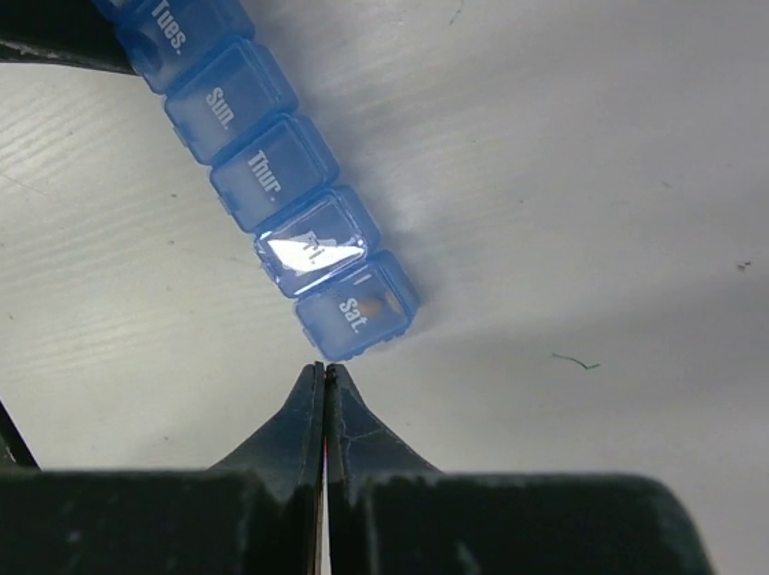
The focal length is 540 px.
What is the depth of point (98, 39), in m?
0.180
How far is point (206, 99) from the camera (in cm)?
18.4
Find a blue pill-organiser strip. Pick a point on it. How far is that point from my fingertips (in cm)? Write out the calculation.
Where the fingertips would meet: at (326, 374), depth ≈ 14.9 cm
Blue pill-organiser strip: at (185, 34), depth ≈ 17.7 cm
Forward = object depth − fingertip depth = 17.7 − 14.9 = 2.8 cm
Right of the fingertips ≈ -4.7 cm
Down from the fingertips ≈ -11.0 cm
Total distance = √(forward² + right² + down²) = √(2.8² + (-4.7)² + (-11.0)²) = 12.3 cm
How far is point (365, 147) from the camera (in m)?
0.195
